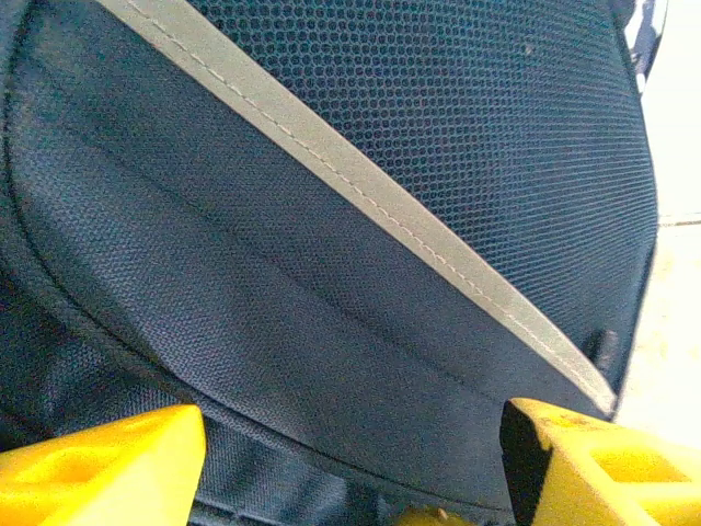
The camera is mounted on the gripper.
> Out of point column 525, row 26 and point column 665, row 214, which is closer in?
point column 525, row 26
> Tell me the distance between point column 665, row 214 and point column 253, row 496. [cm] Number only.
69.7
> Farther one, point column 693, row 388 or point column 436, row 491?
point column 693, row 388
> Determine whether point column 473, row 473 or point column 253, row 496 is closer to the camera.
point column 253, row 496
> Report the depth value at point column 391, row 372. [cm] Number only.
12.2
